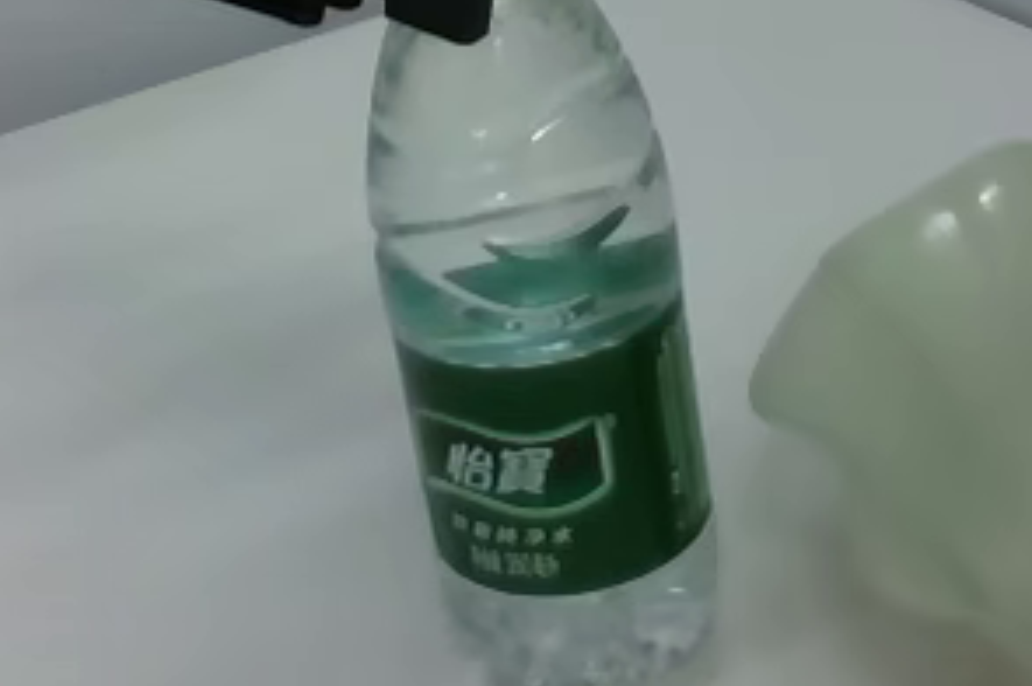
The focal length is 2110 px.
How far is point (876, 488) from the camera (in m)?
0.431
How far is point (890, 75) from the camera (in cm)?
71.8
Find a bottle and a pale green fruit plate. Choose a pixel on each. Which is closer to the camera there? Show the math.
Bottle: pixel (519, 197), depth ≈ 39.7 cm
Pale green fruit plate: pixel (970, 344), depth ≈ 49.1 cm
Depths: 39.7 < 49.1
Answer: bottle
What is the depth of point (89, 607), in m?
0.513
